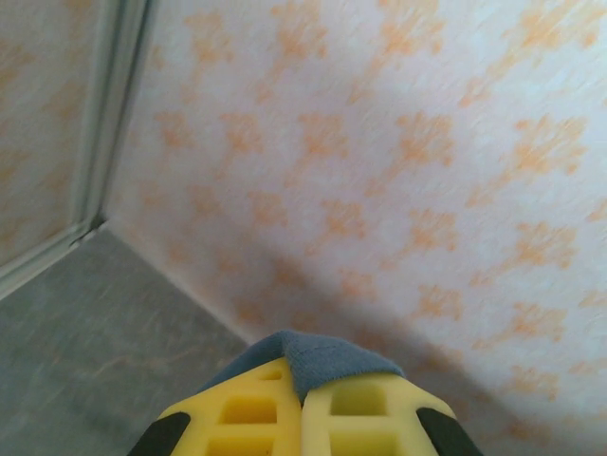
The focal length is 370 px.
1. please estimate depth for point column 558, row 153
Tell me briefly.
28.8 centimeters or so.
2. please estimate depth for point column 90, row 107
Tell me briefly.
41.6 centimeters or so.
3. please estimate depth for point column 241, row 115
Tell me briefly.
38.9 centimeters or so.
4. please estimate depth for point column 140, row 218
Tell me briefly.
55.9 centimeters or so.
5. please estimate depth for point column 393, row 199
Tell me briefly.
37.0 centimeters or so.
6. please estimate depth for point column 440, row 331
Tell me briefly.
43.6 centimeters or so.
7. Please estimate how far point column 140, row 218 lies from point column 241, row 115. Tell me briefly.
About 26.6 centimeters apart.
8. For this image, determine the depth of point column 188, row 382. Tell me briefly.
About 50.8 centimeters.
